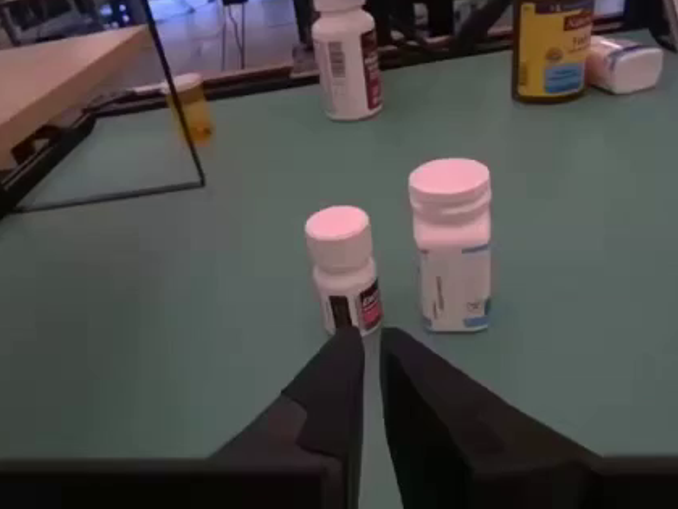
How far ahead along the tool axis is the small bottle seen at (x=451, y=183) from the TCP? 14 cm or so.
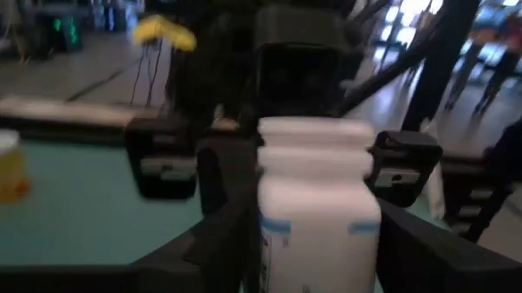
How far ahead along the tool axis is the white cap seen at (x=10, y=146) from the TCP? 19 cm or so.
